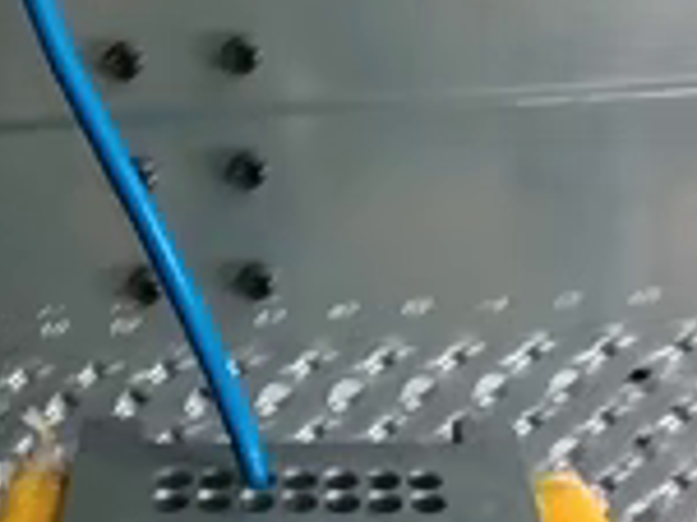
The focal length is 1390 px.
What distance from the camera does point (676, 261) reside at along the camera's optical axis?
0.37 m

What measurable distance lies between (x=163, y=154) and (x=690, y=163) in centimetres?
13.6

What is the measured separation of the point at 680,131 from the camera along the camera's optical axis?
0.36m

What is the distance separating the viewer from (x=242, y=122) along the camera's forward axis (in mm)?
361

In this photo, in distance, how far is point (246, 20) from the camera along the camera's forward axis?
353mm

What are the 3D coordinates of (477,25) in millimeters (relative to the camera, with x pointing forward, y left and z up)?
(352, -32, 59)

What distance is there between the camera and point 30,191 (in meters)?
0.37

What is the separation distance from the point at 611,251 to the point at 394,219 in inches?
2.26

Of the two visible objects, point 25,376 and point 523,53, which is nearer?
point 523,53

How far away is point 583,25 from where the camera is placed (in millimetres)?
352

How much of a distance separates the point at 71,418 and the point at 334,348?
0.253 feet

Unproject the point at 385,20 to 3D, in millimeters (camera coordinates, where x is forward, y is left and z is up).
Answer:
(353, -9, 60)

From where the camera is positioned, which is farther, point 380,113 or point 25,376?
point 25,376

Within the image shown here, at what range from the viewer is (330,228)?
0.37 m

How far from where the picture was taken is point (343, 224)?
36.8 centimetres

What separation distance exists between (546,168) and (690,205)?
38mm
